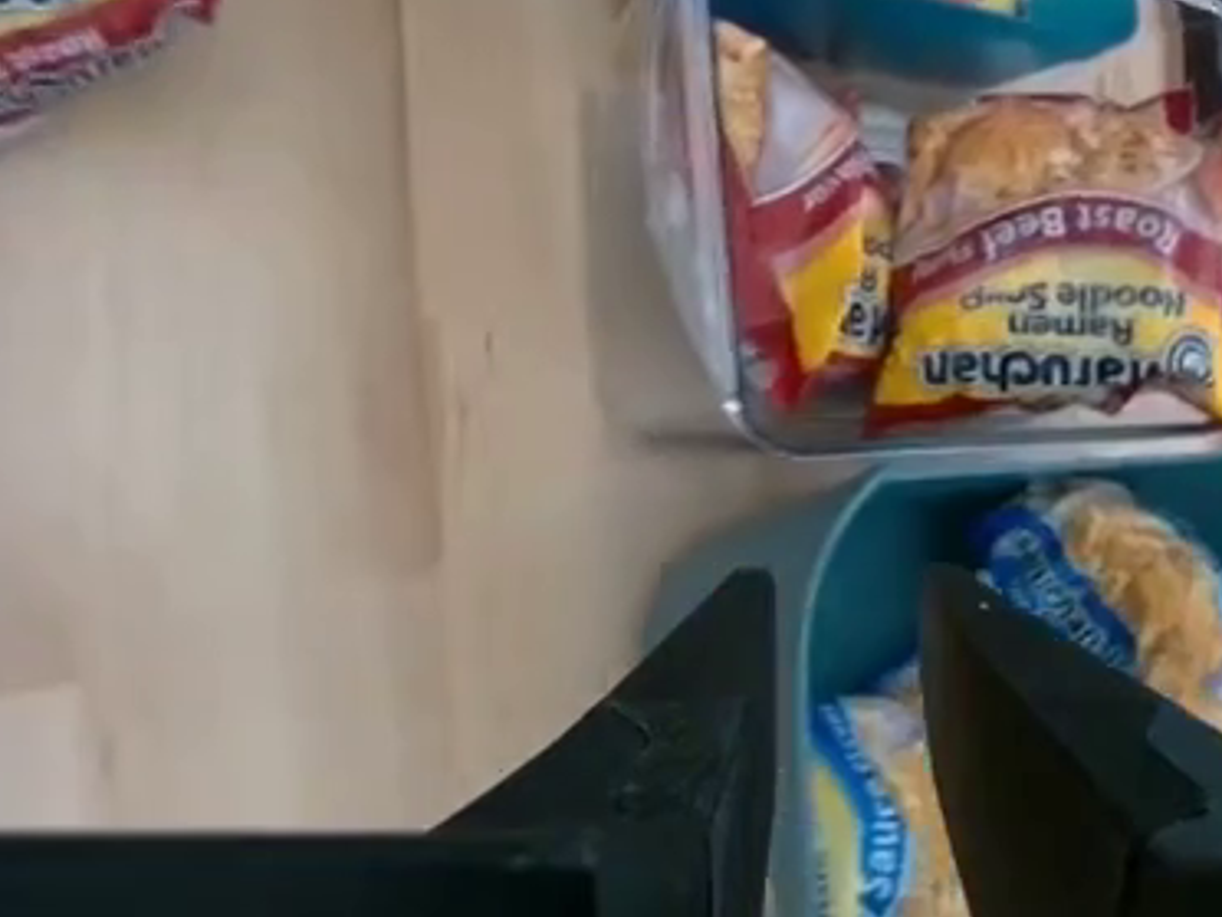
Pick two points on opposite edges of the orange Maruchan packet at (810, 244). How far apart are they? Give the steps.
Real span ~ 8.8 cm
Edge pixels: (798, 71), (821, 385)
Apparent span = sqrt((821 - 798)**2 + (385 - 71)**2) = 315 px
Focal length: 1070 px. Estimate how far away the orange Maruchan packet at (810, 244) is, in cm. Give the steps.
Depth = focal length * real span / apparent span = 1070 * 8.8 / 315 = 29.9 cm
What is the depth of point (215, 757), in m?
0.277
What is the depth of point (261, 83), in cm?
30.4
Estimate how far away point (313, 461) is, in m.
0.299
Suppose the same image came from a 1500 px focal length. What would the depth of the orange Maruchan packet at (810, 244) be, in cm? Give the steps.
Depth = focal length * real span / apparent span = 1500 * 8.8 / 315 = 41.9 cm
